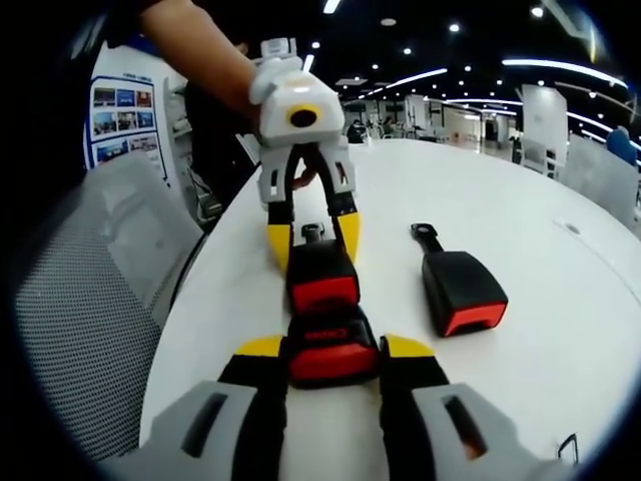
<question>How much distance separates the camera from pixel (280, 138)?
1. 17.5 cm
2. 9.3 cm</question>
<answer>1</answer>
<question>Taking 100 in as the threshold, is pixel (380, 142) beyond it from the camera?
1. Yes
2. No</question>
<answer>2</answer>
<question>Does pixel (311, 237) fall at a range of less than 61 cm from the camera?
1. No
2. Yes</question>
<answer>2</answer>
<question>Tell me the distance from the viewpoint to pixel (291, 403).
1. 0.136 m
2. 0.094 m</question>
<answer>2</answer>
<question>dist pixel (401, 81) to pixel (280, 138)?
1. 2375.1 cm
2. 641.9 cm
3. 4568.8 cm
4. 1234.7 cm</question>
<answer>2</answer>
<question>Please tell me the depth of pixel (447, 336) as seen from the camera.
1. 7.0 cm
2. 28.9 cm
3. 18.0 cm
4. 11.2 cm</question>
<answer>4</answer>
